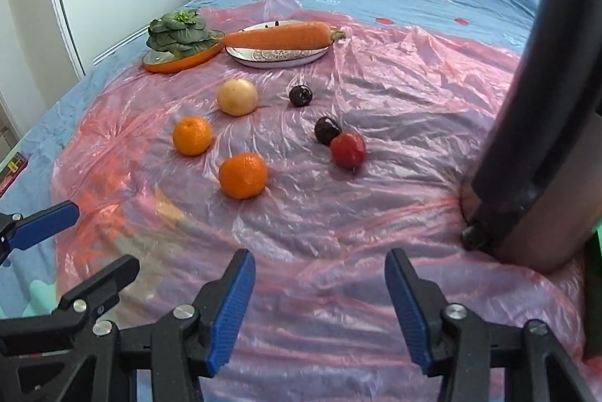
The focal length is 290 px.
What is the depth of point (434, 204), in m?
0.25
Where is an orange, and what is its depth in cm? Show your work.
Pixel: (242, 175)
Edge pixels: (238, 154), (249, 197)
Size in the image = √((249 − 238)² + (197 − 154)²) = 44 px
Physical size ≈ 4.0 cm
Distance from the camera = focal length × physical size ÷ size in the image = 290 × 4.0 ÷ 44 = 26.4 cm
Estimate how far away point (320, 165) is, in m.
0.28
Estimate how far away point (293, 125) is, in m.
0.32
